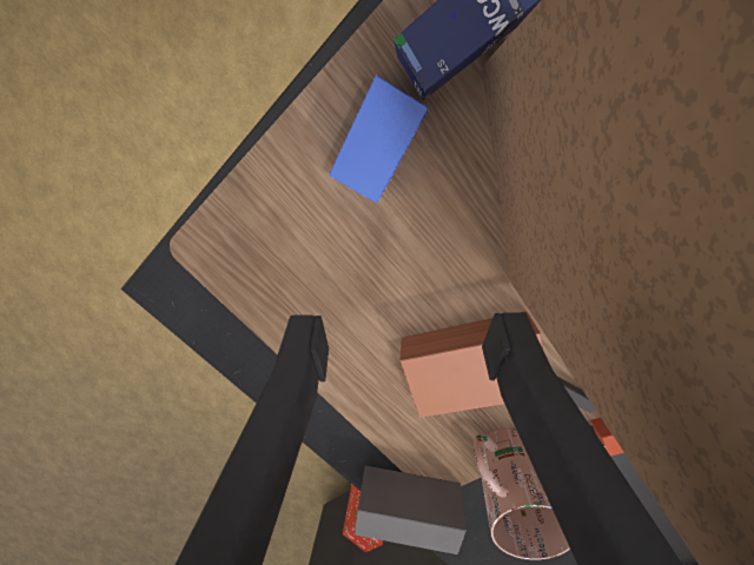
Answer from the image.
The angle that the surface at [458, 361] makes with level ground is 0°.
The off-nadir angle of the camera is 23°.
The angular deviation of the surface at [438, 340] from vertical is 0°.
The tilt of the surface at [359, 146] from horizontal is 0°.
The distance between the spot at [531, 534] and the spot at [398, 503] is 130 mm.
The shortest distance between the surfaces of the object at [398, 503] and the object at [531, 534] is 38 mm.
